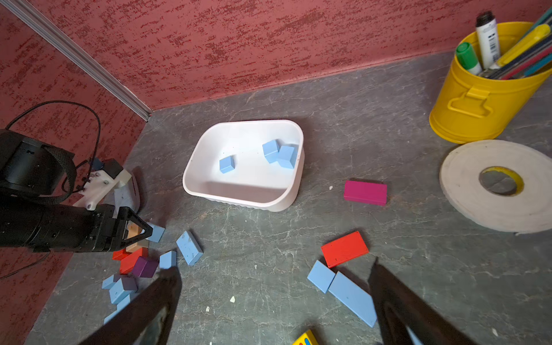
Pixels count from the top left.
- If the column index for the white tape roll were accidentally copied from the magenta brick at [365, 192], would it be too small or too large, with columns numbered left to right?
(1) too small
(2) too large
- (1) too small
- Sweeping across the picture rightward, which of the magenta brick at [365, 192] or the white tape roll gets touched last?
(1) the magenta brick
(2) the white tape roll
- (2) the white tape roll
